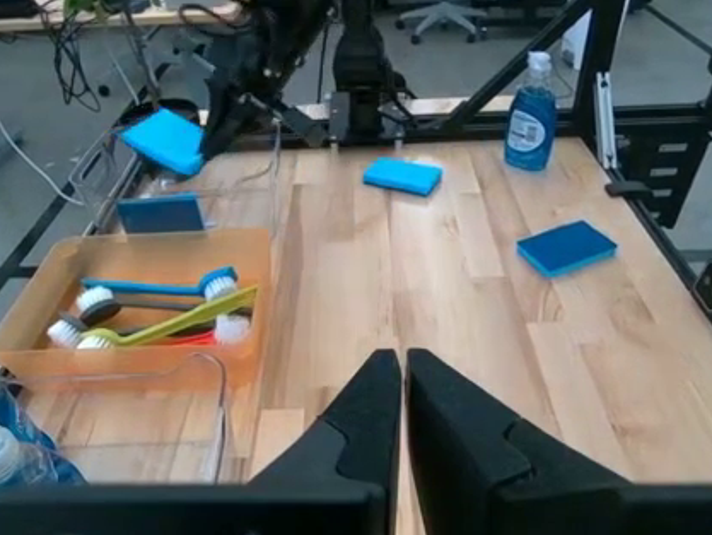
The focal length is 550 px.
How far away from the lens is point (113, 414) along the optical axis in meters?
0.524

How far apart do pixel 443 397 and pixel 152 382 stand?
515mm

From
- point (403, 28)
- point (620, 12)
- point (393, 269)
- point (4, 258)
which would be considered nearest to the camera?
point (393, 269)

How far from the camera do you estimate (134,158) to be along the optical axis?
0.822 metres

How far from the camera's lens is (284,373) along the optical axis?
1.826ft

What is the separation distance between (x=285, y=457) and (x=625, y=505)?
0.040m

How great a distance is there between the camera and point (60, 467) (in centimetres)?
39.3

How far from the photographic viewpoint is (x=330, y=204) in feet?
2.637

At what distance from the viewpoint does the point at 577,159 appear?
2.877 ft

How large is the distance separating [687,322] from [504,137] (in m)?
0.465

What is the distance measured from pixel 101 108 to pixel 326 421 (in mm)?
3645

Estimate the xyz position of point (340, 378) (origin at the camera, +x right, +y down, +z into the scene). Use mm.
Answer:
(-15, 111, 549)

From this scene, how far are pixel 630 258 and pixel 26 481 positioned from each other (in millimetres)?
656

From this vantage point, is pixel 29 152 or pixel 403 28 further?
pixel 403 28

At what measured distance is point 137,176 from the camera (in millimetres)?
832

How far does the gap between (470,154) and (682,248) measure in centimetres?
155.9

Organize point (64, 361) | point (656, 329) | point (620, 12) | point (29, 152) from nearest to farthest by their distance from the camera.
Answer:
point (64, 361) → point (656, 329) → point (620, 12) → point (29, 152)

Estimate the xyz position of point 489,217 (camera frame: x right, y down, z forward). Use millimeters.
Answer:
(183, -67, 762)

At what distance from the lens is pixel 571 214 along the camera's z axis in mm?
757

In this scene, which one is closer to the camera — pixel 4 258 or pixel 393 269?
pixel 393 269

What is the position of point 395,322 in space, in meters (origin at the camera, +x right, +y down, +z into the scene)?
(0.043, 0.060, 0.608)

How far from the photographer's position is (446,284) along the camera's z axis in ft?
2.147

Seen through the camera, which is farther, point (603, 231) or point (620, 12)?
point (620, 12)
